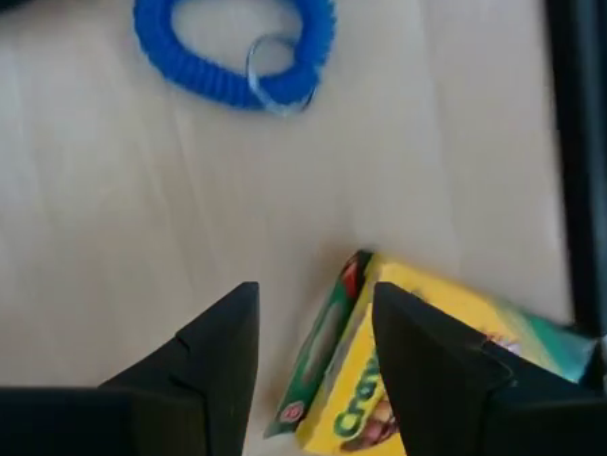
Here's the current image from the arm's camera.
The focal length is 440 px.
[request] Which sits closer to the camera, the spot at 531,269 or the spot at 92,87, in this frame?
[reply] The spot at 92,87.
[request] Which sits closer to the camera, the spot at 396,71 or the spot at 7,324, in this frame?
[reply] The spot at 7,324.
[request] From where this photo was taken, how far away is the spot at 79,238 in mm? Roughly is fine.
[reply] 126 millimetres.
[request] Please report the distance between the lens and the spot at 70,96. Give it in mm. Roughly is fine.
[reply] 120 millimetres.
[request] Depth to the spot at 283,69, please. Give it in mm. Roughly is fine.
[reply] 135 millimetres.
